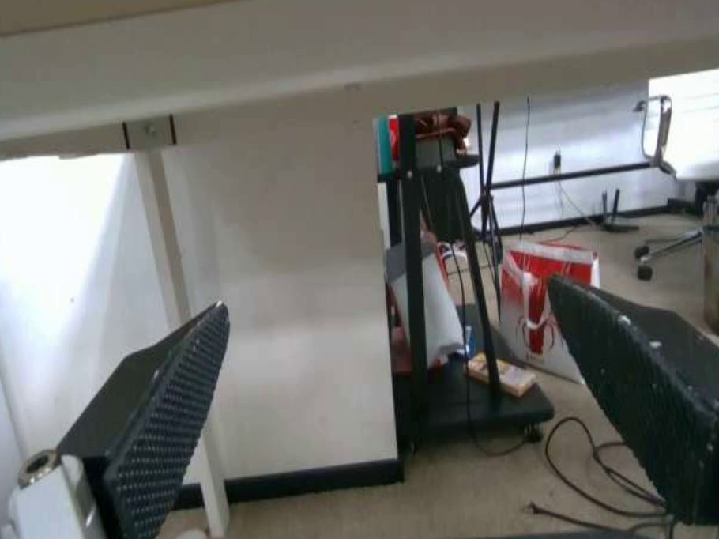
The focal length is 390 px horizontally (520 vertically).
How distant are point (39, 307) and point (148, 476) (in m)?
1.037

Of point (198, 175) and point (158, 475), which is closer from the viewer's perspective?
point (158, 475)

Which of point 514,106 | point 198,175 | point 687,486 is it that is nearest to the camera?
point 687,486

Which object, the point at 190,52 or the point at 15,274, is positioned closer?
the point at 190,52

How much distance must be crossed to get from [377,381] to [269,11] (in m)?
0.757

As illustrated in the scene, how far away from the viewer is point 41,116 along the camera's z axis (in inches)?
9.84

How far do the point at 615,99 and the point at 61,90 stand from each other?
3394 mm

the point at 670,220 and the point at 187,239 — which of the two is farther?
the point at 670,220

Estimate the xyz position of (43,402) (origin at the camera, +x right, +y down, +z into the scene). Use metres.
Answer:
(-0.755, 0.239, 0.898)

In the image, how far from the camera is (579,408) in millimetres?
1126

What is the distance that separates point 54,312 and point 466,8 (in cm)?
100.0

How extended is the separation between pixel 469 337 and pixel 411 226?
55.0 cm

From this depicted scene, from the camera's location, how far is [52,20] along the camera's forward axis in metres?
0.229

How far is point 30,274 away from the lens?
0.838 meters

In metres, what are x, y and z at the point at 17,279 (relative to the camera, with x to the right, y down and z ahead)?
(-0.763, 0.017, 0.839)

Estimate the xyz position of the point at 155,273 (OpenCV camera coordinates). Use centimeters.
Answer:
(-45.4, 0.8, 84.8)

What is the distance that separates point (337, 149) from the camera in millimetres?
811

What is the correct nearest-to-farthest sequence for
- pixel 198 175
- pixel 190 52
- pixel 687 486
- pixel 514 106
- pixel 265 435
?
pixel 687 486 → pixel 190 52 → pixel 198 175 → pixel 265 435 → pixel 514 106

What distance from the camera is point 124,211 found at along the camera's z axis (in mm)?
820

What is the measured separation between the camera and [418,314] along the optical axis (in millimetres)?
1012

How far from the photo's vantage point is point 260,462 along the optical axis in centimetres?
94.3

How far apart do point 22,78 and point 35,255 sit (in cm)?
77.4

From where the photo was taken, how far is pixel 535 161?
9.516ft
